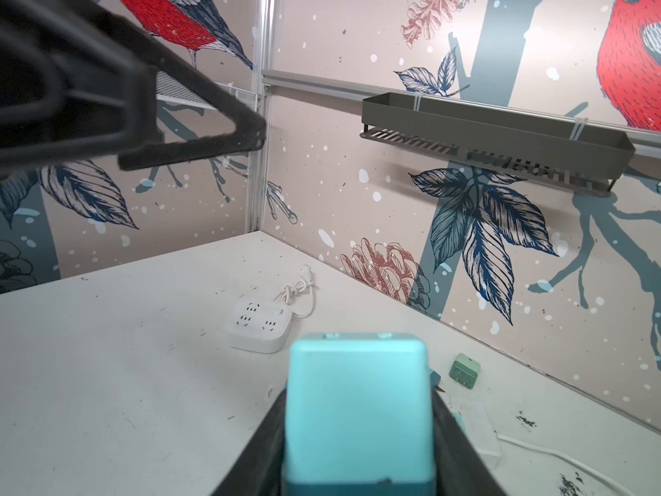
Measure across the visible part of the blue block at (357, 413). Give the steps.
True span ≈ 3.9 cm
Endpoints: (286, 413), (432, 414)
Apparent span = sqrt((432 - 286)^2 + (414 - 413)^2) = 146 px
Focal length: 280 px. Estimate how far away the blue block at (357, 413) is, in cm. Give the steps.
Depth = focal length * true span / apparent span = 280 * 3.9 / 146 = 7.5 cm
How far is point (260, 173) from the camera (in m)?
0.86
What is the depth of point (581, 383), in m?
0.55
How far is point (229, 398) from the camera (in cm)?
37.0
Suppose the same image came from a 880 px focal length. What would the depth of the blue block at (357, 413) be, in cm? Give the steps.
Depth = focal length * true span / apparent span = 880 * 3.9 / 146 = 23.5 cm
